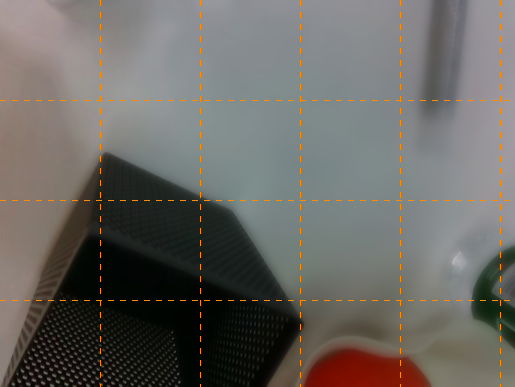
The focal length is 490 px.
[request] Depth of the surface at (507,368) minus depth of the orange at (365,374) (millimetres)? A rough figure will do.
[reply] 72
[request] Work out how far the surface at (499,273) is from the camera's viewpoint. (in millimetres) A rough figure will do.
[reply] 257
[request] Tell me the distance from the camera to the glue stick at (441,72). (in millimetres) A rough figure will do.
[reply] 250
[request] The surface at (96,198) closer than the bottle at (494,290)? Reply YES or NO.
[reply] YES
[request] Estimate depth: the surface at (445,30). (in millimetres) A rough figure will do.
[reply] 244
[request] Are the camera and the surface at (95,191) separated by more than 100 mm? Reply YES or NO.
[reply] YES
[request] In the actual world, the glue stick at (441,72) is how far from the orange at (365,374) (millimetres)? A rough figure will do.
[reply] 161
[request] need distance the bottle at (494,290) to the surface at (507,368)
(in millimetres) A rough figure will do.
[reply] 113
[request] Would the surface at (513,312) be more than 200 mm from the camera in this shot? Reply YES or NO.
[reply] YES
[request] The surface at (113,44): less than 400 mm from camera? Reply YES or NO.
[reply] YES
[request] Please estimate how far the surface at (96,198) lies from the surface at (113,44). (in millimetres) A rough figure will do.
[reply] 88
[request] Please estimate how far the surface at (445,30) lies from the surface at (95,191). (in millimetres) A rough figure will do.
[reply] 186
